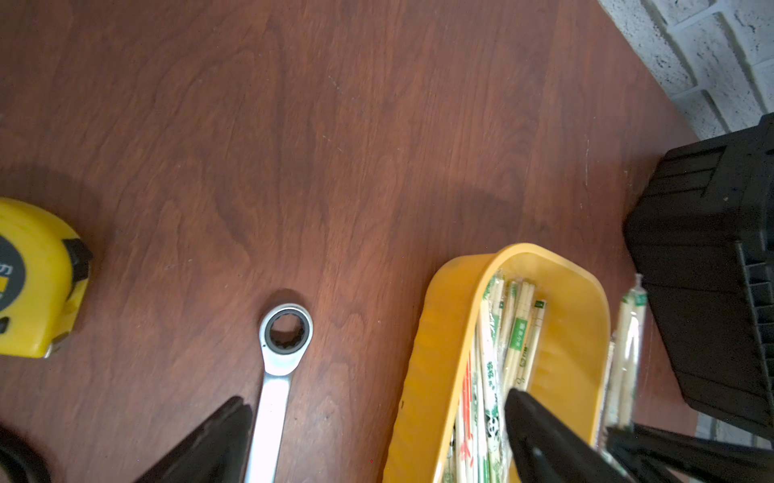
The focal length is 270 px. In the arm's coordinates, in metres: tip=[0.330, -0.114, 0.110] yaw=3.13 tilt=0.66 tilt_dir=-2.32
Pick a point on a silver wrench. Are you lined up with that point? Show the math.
Silver wrench: pixel (283, 356)
Going straight down, the gripper lands at: (316, 326)
Error right in the image ~ -0.022 m
Error up in the image ~ -0.011 m
Image right, in the arm's axes = (cos(yaw), sin(yaw)) = (cos(3.13), sin(3.13)) = (-1.000, 0.012)
Image up, in the arm's axes = (-sin(yaw), cos(yaw)) = (-0.012, -1.000)
Move = error right * image right + error up * image up = -0.022 * (-1.000, 0.012) + (-0.011) * (-0.012, -1.000) = (0.022, 0.011) m
New position = tip + move = (0.330, -0.114) + (0.022, 0.011) = (0.352, -0.103) m
Length of the move = sqrt(0.022**2 + 0.011**2) = 0.025 m
Lined up (within 0.02 m)? 0.025 >= 0.02, so no
